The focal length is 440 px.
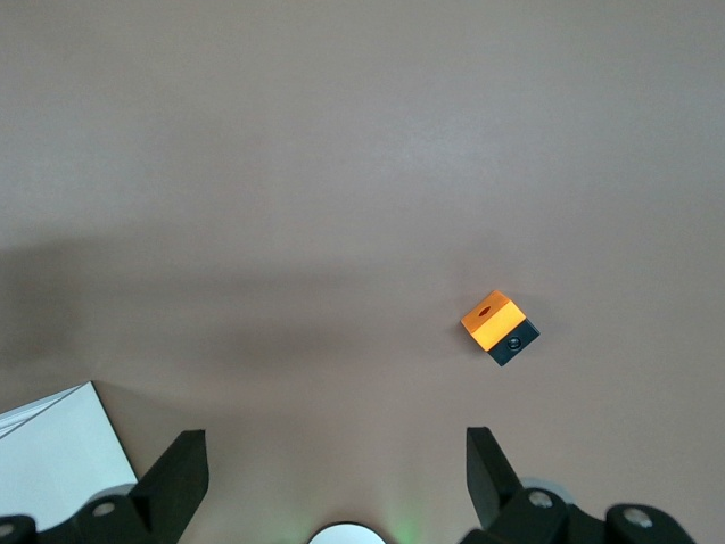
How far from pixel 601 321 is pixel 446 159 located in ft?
1.12

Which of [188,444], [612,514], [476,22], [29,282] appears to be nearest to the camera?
[612,514]

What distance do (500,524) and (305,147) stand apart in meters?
0.59

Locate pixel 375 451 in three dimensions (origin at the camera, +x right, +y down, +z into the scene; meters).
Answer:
(0.020, 0.289, 0.706)

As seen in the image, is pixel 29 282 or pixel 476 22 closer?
pixel 476 22

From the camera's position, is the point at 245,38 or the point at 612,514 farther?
the point at 245,38

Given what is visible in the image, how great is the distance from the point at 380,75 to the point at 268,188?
0.22m

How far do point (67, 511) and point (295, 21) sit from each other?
0.71 m

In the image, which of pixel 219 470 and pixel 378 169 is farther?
pixel 219 470

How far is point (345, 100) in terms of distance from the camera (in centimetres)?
61.7

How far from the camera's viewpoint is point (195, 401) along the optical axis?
2.283 ft

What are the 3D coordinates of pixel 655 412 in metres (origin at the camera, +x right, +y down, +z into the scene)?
(0.464, 0.223, 0.687)

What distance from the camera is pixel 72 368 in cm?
69.0

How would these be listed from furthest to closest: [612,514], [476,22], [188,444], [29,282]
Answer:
[29,282], [476,22], [188,444], [612,514]

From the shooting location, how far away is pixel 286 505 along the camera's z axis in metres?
0.73

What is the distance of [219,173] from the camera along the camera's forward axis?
63.7 cm

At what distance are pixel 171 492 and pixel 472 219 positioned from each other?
0.58 metres

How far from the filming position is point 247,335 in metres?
0.68

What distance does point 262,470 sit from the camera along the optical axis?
71.6 cm

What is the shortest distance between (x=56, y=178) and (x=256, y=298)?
1.113ft

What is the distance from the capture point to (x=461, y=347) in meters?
0.67

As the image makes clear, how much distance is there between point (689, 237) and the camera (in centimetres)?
63.9

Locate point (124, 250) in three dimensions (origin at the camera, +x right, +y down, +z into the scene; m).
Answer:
(-0.356, -0.032, 0.659)
